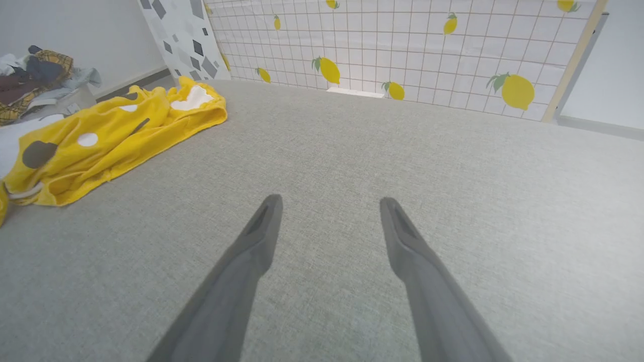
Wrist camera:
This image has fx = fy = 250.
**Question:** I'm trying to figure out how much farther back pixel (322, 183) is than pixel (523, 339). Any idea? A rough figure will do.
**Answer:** Approximately 9 cm

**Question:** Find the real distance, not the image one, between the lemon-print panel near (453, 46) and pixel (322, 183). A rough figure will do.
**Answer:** Approximately 67 cm

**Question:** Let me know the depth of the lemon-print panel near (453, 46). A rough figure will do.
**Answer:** Approximately 65 cm

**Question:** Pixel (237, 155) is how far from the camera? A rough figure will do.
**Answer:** Approximately 25 cm

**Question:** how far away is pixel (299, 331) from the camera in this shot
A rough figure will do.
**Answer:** Approximately 13 cm

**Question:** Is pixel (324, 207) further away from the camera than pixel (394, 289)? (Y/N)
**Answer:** Y

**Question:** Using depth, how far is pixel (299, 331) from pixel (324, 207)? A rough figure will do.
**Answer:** Approximately 8 cm

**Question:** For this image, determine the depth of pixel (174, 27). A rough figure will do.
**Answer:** Approximately 116 cm

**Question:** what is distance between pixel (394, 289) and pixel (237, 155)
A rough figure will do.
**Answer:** Approximately 19 cm

